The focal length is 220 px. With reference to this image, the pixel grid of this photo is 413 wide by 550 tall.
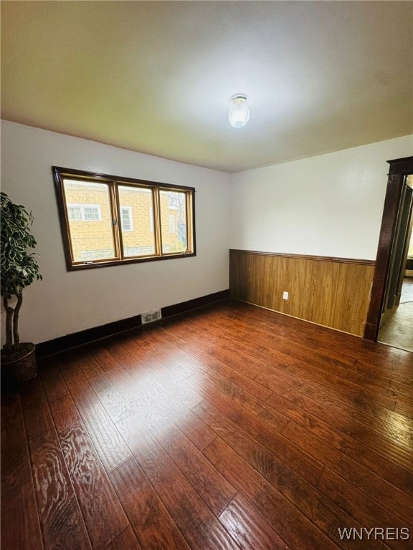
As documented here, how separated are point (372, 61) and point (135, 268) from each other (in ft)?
9.36

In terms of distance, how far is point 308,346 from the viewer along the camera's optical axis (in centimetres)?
258

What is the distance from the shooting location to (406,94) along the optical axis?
156 centimetres

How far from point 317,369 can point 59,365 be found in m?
2.64

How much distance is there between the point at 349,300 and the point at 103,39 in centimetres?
334

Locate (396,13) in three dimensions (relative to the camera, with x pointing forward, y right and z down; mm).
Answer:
(981, 862, -1187)

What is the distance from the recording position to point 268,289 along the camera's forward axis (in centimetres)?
369

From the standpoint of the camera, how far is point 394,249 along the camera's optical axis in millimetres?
2924

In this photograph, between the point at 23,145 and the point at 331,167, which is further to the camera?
the point at 331,167

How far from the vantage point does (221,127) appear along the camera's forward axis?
2062 mm

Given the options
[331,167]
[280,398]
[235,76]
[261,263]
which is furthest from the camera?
[261,263]

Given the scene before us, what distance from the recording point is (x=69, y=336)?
8.33 ft

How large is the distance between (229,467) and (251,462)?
0.46ft

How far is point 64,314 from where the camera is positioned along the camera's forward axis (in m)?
2.49

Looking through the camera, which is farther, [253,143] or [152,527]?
[253,143]

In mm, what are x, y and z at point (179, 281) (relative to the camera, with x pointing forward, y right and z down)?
(3539, -441, 100)

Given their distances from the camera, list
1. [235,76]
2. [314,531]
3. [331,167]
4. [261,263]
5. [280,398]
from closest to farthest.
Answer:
[314,531]
[235,76]
[280,398]
[331,167]
[261,263]

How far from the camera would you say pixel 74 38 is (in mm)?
1113

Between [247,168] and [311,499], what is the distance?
152 inches

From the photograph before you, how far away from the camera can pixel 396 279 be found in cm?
367

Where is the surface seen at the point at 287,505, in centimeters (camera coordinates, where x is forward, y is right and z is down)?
(111, 41, 118)

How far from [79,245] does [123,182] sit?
0.97 meters

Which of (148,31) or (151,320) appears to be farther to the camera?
(151,320)
